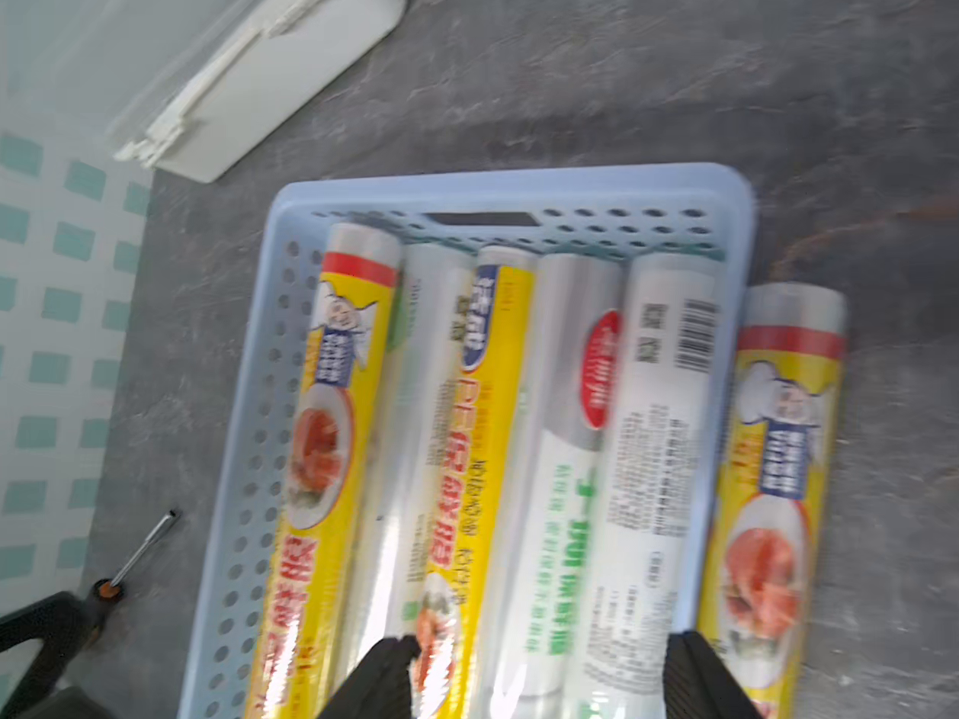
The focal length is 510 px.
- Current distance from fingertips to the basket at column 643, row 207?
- 166 millimeters
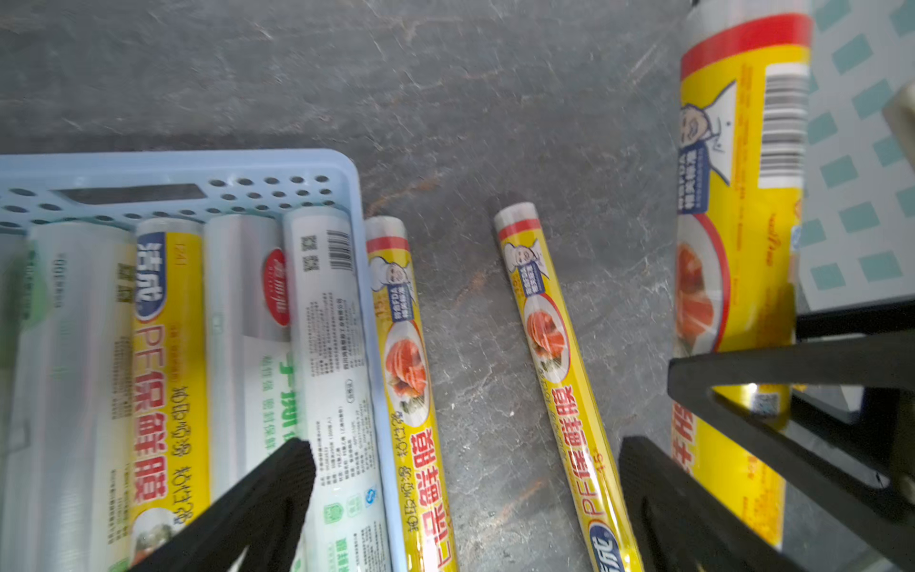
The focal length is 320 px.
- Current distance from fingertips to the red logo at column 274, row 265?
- 188 millimeters
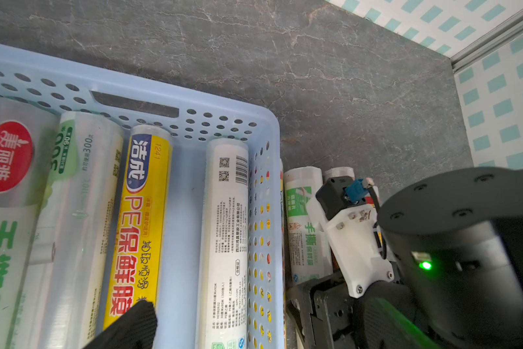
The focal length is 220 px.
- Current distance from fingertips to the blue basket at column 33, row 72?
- 213 millimeters
